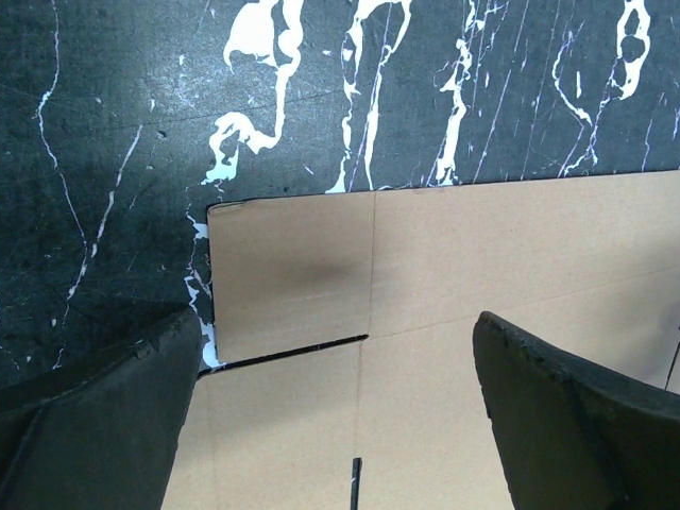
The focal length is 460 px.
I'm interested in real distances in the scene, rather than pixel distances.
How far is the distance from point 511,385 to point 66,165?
12.8 centimetres

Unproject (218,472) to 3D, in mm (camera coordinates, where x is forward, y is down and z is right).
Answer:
(173, 83, -46)

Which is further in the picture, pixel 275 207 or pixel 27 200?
pixel 275 207

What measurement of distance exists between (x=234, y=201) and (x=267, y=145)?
20mm

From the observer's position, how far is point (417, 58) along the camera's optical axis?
0.157m

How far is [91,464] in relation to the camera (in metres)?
0.083

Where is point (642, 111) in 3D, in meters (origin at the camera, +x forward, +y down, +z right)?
(0.220, -0.070, 0.146)

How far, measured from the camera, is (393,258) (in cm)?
17.9

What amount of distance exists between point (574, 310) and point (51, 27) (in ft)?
0.827

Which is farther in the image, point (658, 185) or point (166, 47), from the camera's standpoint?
point (658, 185)

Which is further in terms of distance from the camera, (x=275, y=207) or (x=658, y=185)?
(x=658, y=185)

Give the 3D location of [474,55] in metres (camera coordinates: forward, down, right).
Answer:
(0.167, -0.073, 0.049)

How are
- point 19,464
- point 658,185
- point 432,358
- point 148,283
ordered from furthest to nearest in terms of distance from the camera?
point 658,185, point 432,358, point 148,283, point 19,464

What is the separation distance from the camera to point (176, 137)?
5.15 inches

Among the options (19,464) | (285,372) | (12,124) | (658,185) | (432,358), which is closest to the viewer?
(19,464)

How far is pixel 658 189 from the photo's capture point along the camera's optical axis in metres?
0.245

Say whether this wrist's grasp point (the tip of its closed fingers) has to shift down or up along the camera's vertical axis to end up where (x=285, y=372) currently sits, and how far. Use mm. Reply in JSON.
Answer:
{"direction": "down", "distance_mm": 25}

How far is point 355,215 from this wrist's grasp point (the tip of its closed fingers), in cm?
3.7

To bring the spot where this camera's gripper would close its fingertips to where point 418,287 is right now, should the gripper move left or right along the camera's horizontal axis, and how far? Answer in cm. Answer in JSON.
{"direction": "right", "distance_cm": 3.4}

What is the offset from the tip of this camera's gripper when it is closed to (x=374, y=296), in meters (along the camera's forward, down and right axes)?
(0.031, -0.003, 0.015)

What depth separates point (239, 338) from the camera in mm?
160

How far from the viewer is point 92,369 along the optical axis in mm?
91

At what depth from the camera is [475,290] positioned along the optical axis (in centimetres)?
20.5

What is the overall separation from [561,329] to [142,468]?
21.6cm

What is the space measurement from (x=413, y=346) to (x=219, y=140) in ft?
0.387

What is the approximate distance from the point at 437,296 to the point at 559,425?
10.9 cm

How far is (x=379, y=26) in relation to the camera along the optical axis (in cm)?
14.8
